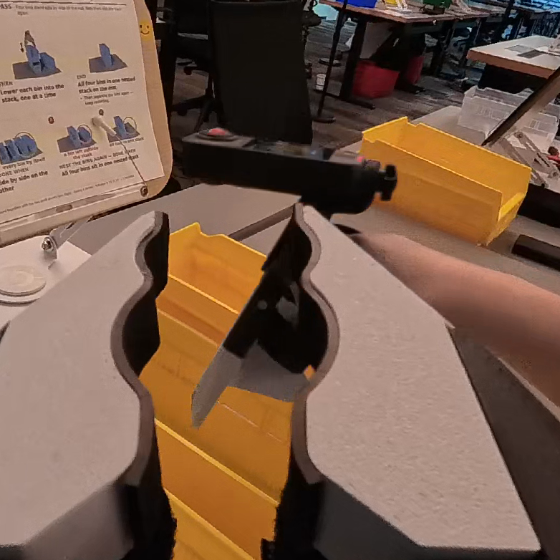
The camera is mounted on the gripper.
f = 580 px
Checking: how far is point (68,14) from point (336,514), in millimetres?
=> Close to 596 mm.
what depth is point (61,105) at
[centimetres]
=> 54.8 cm, roughly.
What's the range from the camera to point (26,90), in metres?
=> 0.516 m from the camera.
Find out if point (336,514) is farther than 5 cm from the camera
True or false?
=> True.
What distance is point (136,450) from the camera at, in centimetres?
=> 7.4 cm.
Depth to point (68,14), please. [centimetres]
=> About 54.4 cm.
